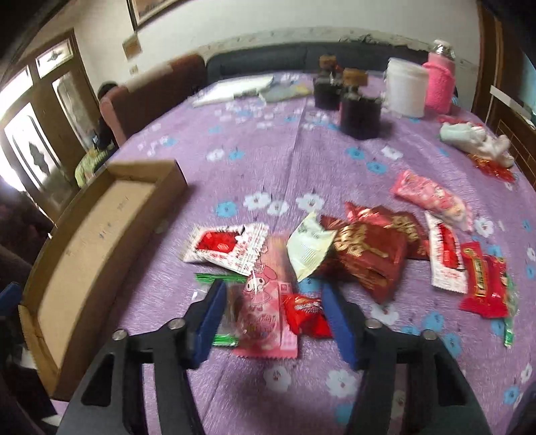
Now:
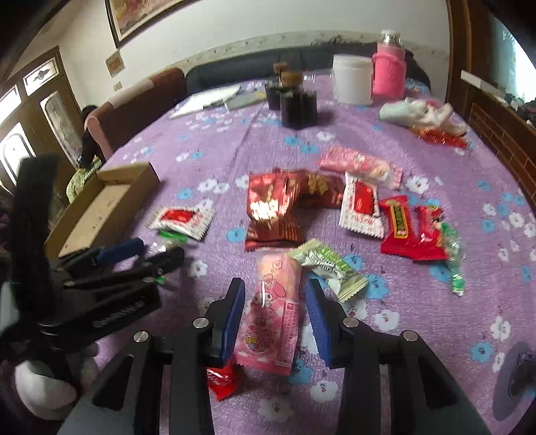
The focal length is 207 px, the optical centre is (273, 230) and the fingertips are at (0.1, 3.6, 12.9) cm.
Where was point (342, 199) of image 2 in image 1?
[428, 249]
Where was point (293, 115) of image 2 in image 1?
[353, 121]
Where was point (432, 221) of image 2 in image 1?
[501, 275]
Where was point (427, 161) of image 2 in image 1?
[489, 199]
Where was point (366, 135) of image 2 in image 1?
[433, 158]
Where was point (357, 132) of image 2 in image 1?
[423, 153]
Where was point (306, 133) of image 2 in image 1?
[370, 145]
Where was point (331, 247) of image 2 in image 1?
[417, 303]
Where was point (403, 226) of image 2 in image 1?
[483, 283]
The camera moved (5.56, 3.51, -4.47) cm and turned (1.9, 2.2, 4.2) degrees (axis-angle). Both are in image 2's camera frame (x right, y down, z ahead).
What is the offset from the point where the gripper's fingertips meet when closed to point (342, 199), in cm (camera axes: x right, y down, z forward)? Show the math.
In image 1: (428, 249)
Lens distortion: too large to triangulate
Depth: about 17.6 cm
Right of the camera: about 6.1 cm
Down from the camera: about -2.8 cm
From the fingertips = (right, down, depth) - fingertips = (6.1, -2.8, 17.6) - (0.1, 3.6, 12.9) = (6.0, -6.4, 4.7) cm
Would closing now pinch that exact spot? no
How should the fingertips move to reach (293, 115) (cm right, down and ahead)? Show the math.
In image 1: (353, 121)
Lens distortion: too large to triangulate
Depth: about 26.8 cm
Right of the camera: about 3.0 cm
Down from the camera: about -16.9 cm
From the fingertips = (right, down, depth) - fingertips = (3.0, -16.9, 26.8) - (0.1, 3.6, 12.9) = (2.9, -20.5, 13.9) cm
Would closing now pinch that exact spot? no
